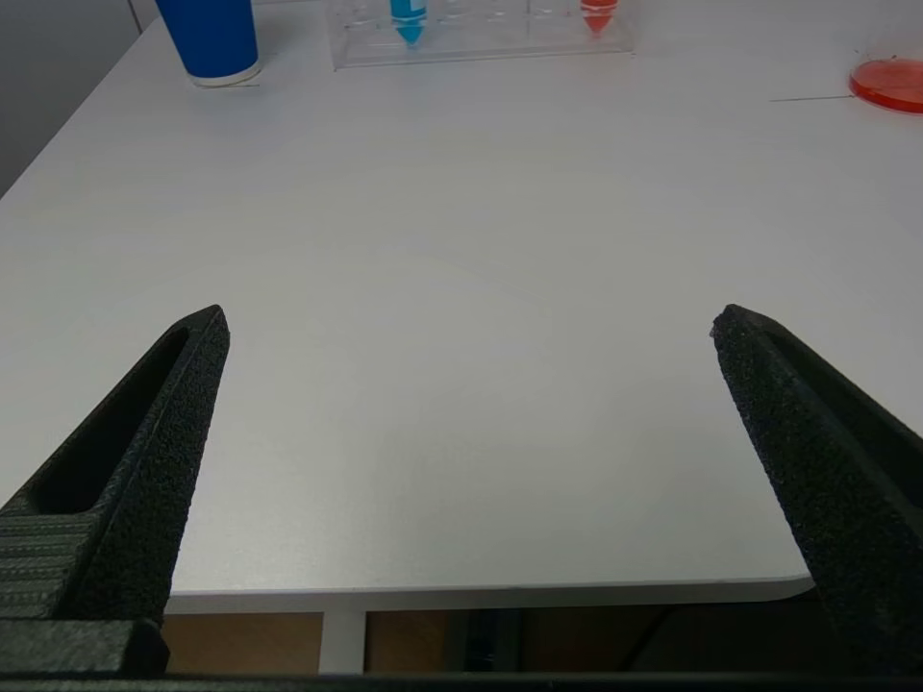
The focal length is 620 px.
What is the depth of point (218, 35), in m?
0.467
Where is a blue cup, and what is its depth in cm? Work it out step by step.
Location: (212, 32)
Opposite edges: (175, 44), (255, 36)
Size in the image = √((255 - 175)² + (44 - 36)²) = 80 px
Real size ≈ 6.1 cm
Depth = focal length · real size / size in the image = 620 · 6.1 / 80 = 47.3 cm
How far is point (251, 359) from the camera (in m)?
0.282
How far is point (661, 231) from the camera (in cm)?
32.8
